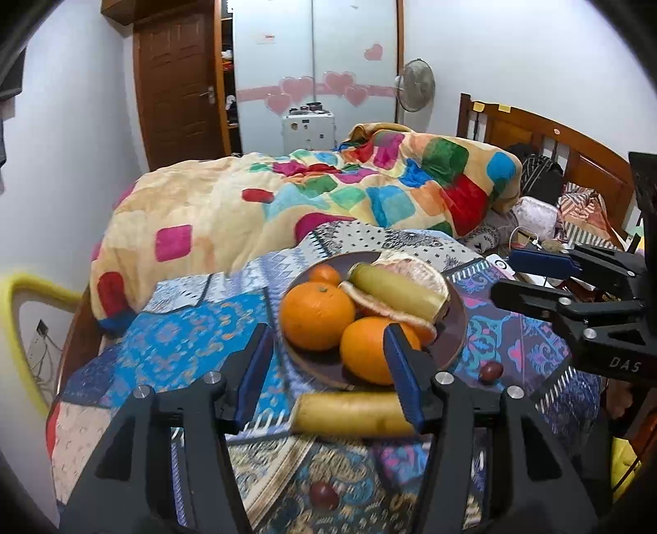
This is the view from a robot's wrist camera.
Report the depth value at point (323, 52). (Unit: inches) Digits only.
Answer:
58.0
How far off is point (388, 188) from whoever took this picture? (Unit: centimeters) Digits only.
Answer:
63.2
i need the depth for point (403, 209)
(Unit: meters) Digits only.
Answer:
0.579
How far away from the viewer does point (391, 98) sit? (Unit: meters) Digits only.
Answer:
1.850
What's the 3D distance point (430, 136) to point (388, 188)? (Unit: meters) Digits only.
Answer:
0.287
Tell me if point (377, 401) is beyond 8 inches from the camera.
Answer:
nope
